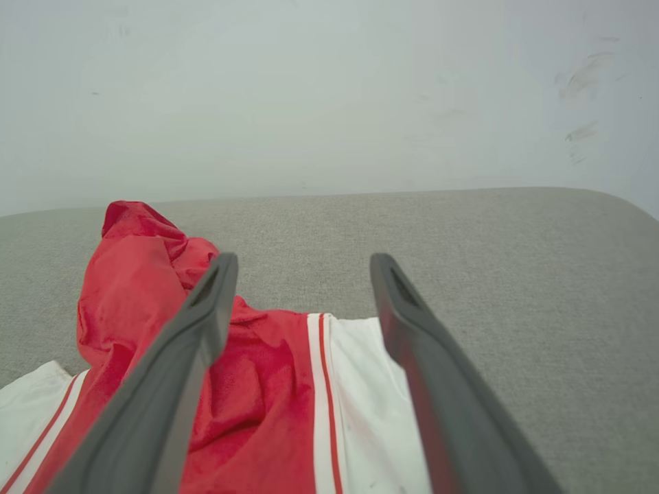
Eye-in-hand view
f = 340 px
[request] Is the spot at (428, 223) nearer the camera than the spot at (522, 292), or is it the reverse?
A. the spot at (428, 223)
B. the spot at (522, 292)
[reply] B
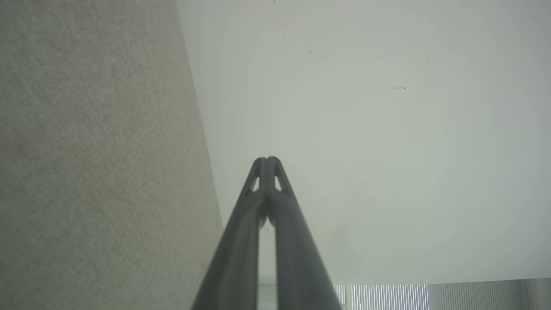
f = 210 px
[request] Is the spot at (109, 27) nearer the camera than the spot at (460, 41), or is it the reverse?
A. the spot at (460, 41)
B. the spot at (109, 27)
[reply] B
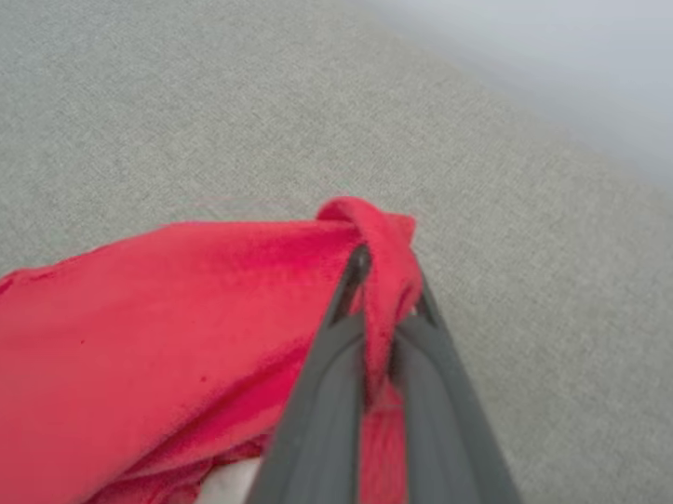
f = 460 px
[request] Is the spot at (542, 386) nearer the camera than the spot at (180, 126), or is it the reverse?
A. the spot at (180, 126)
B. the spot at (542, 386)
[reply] B
